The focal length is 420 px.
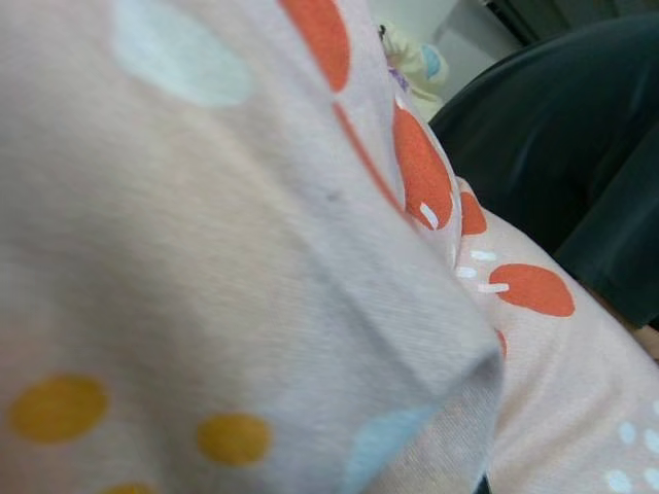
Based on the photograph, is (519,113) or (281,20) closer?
(281,20)

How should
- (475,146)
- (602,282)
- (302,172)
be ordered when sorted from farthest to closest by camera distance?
(475,146)
(602,282)
(302,172)

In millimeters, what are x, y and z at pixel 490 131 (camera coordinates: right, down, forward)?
(174, -127, 464)

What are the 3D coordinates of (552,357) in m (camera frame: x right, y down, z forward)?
(0.056, 0.028, 0.106)

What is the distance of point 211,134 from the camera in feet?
0.245

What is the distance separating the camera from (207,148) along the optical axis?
7.7 centimetres

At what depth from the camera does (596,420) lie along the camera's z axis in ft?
0.338

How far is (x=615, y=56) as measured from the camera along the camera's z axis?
40.0cm

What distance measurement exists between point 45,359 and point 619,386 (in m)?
0.135

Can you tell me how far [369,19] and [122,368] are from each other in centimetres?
8.3

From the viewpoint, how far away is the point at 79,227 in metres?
0.081

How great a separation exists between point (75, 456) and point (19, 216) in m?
0.045

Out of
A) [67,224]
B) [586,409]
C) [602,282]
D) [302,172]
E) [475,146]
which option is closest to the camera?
[302,172]

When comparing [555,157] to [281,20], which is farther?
[555,157]

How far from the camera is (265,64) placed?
63mm

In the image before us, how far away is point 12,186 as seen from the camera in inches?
3.04

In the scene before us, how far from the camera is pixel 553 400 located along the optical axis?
100 millimetres

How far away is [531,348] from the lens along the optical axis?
10.6 cm

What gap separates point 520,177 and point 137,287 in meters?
0.440

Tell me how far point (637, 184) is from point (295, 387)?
0.416 meters

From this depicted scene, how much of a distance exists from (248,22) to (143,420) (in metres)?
0.069

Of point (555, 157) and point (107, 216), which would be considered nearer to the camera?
point (107, 216)

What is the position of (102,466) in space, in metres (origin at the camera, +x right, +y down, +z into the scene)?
(-0.040, 0.038, 0.072)
